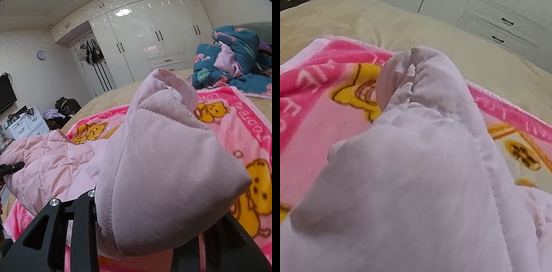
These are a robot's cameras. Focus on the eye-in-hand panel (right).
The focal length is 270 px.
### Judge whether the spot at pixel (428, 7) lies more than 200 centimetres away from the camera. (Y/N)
Y.

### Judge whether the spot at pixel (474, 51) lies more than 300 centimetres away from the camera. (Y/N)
N.

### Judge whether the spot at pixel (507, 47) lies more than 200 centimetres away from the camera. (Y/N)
Y.

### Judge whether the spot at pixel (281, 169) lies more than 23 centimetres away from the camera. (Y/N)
Y.

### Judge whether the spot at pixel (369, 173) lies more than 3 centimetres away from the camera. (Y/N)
Y.

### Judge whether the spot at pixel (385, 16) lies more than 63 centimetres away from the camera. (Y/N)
Y.

